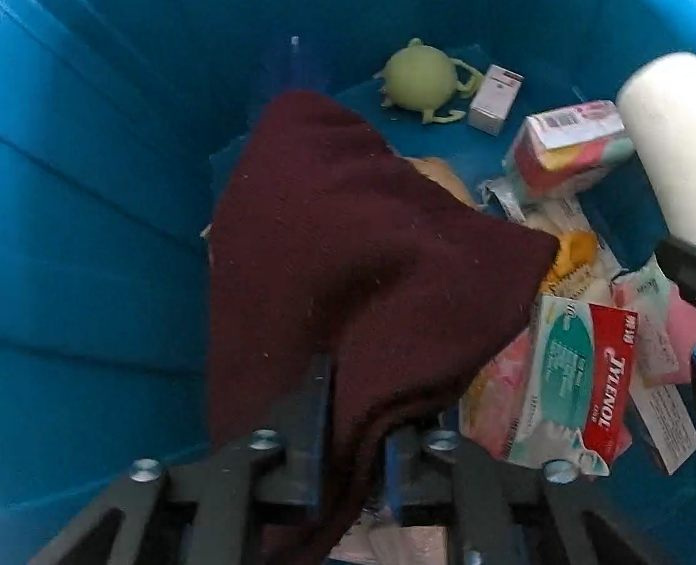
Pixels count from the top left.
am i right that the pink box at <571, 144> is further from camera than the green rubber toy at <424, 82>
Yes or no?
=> No.
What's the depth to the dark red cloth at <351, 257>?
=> ~0.122 m.
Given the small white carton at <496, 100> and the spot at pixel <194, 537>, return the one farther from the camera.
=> The small white carton at <496, 100>.
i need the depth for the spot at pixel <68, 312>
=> ~0.140 m.
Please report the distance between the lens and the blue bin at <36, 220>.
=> ~0.135 m.
